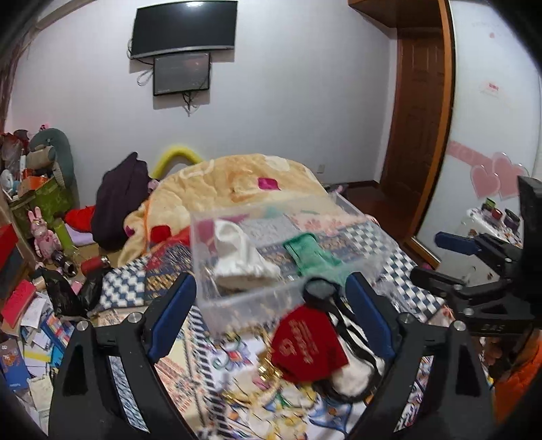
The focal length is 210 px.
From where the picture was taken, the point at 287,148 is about 6 ft away.
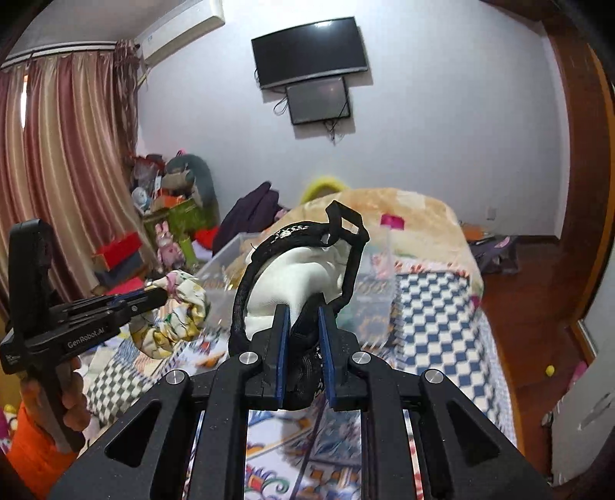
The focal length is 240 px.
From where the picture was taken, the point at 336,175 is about 5 ft away.
